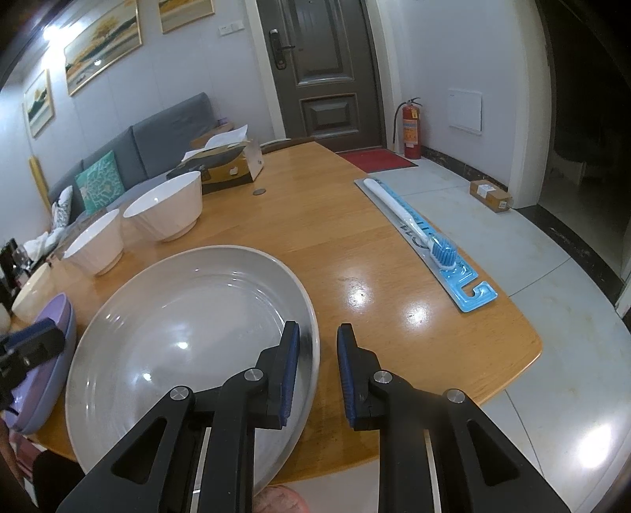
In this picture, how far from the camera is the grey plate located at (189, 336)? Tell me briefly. Approximately 0.155 m.
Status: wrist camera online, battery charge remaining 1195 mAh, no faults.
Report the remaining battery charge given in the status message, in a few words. 1195 mAh
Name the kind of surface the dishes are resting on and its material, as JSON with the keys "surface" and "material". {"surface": "table", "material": "wood"}
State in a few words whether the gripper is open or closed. It is open.
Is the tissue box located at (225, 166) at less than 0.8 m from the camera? Yes.
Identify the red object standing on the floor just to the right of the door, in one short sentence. It is a fire extinguisher.
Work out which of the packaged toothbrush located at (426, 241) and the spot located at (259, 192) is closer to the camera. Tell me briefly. I'd say the packaged toothbrush.
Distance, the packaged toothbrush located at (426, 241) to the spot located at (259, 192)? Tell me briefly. It's about 0.244 m.
